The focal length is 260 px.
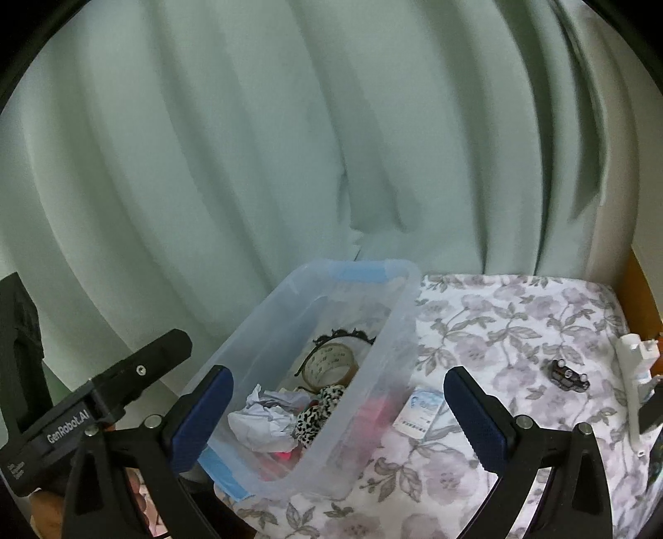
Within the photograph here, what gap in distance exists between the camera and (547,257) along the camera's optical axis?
35.3cm

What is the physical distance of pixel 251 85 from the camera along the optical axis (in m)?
0.32

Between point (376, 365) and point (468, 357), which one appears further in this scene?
point (468, 357)

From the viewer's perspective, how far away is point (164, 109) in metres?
0.25

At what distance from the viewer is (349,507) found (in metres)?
0.23

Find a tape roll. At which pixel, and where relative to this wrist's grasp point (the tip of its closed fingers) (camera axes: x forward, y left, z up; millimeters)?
(332, 364), offset (254, 7, -76)

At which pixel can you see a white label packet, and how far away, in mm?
(421,412), 287 mm

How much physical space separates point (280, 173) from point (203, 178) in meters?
0.14

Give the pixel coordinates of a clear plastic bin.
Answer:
[397, 331]

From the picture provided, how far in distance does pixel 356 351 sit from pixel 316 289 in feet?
0.40

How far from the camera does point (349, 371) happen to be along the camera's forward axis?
0.35 metres

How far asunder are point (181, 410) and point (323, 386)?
11.84 inches

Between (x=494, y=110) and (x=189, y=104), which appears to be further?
(x=189, y=104)

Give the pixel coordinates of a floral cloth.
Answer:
(497,331)

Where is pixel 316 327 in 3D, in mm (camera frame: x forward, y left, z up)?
(456, 35, -64)

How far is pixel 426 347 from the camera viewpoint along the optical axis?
398mm

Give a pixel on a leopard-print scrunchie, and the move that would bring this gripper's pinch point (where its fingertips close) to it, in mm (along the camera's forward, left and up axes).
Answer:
(315,414), offset (127, 23, -98)

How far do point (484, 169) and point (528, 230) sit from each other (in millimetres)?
131

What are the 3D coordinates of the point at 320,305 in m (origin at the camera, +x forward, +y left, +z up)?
(0.439, 0.027, -0.024)

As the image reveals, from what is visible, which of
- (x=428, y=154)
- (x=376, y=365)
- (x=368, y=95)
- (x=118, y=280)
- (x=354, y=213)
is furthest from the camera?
(x=354, y=213)

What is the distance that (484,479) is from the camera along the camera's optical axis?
198 mm

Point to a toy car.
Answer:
[569,375]

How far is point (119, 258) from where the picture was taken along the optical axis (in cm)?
25.9
